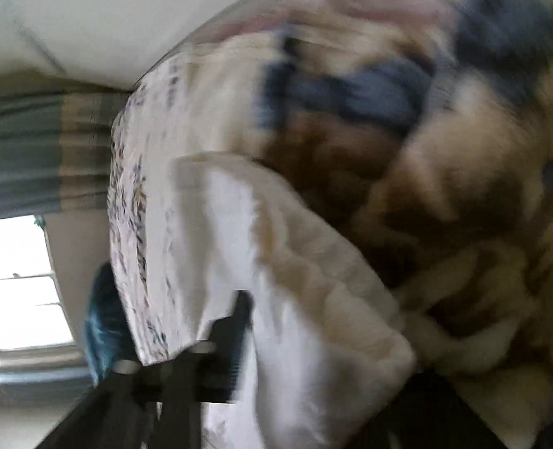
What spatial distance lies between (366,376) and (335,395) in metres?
0.01

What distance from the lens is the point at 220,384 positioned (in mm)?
66

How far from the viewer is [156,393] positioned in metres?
0.06

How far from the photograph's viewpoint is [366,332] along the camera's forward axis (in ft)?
0.23

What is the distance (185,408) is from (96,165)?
137.9 centimetres

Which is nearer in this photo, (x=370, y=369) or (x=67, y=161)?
(x=370, y=369)

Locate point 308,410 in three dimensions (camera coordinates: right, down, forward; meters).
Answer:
(0.010, 0.055, 0.060)

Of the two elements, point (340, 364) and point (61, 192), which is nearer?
point (340, 364)

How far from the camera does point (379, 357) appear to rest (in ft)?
0.20

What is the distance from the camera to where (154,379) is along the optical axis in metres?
0.07

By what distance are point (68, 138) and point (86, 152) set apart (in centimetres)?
12.9

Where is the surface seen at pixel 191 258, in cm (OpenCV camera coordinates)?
(-5.6, 2.2, 15.9)

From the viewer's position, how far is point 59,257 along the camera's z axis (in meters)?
1.07

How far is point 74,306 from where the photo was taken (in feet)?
3.99

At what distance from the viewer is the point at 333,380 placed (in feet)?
0.20

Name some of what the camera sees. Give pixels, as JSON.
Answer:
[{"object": "bright window", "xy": [3, 283]}, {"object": "curtain", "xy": [15, 151]}, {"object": "wall", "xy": [106, 15]}, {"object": "pants", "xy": [313, 324]}]

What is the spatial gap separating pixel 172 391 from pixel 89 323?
1.47 m

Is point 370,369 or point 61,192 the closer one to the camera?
point 370,369
